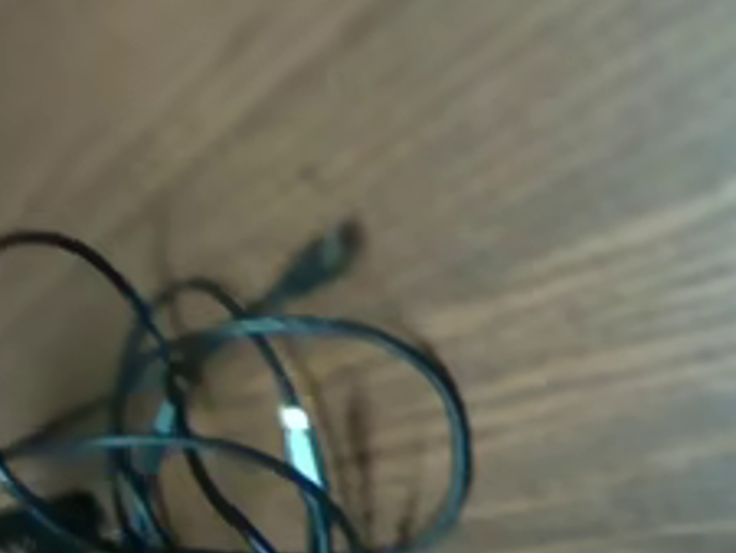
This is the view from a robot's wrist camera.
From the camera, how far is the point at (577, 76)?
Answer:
Approx. 0.314 m
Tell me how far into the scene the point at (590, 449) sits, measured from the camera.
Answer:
Approx. 0.326 m
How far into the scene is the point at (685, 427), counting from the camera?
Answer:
Approx. 0.304 m
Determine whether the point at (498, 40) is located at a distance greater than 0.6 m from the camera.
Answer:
No
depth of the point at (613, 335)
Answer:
Approx. 0.316 m
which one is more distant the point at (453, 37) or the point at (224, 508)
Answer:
The point at (224, 508)
